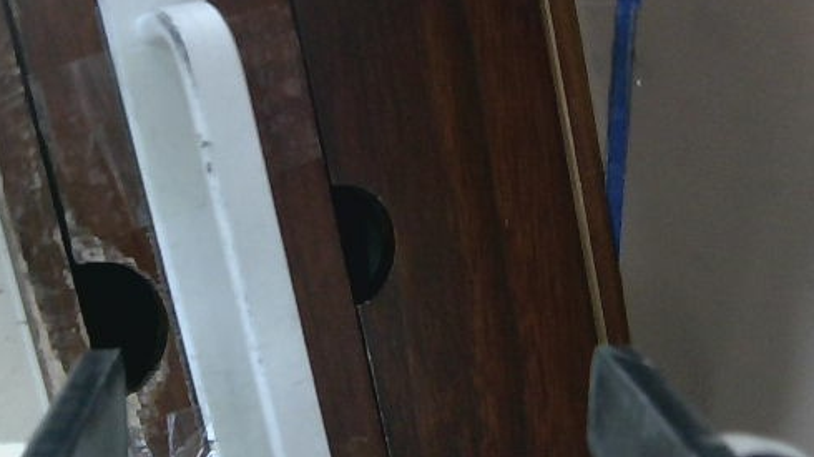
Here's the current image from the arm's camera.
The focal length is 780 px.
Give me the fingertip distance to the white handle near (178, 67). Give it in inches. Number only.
3.1

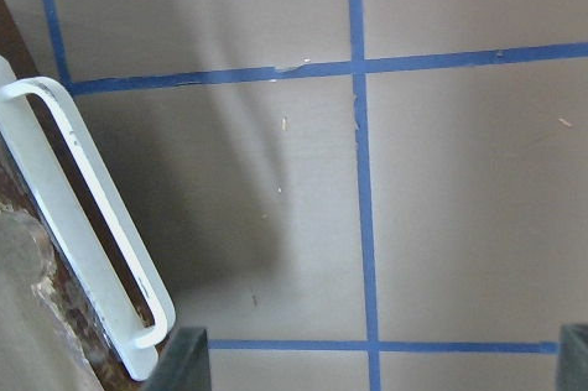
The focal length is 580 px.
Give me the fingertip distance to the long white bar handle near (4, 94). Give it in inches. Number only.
9.9

